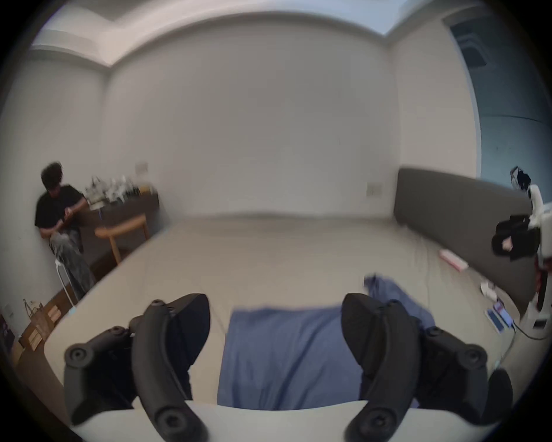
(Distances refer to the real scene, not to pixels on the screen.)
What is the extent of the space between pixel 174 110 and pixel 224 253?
4.259ft

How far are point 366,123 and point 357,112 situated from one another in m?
0.128

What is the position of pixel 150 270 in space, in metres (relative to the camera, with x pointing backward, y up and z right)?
(-0.647, -0.246, -0.620)

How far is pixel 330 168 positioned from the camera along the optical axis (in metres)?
1.286

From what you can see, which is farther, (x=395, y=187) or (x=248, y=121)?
(x=395, y=187)

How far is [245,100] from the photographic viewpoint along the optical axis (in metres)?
1.094

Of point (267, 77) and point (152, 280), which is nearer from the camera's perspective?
point (152, 280)

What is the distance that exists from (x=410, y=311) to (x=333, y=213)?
106.6cm

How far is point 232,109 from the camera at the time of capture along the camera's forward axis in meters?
1.111

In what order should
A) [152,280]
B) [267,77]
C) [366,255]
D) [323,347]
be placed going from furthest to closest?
[267,77]
[366,255]
[152,280]
[323,347]

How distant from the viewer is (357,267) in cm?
73.8

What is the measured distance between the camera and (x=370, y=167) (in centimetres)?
129.0

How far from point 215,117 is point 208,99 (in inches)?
7.52

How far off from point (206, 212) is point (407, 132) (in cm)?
192.3

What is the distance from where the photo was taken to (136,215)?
1059mm

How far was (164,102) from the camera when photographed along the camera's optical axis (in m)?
1.024

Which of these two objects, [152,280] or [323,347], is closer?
[323,347]

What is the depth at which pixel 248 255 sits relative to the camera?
0.872 meters

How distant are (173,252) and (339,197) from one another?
1316mm

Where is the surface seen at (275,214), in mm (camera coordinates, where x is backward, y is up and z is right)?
(-1380, 54, -4)

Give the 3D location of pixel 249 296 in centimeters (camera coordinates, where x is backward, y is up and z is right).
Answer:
(-57.0, -28.0, -9.9)

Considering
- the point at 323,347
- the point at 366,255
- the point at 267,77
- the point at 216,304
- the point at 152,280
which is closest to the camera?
the point at 323,347

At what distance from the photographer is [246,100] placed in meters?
1.094
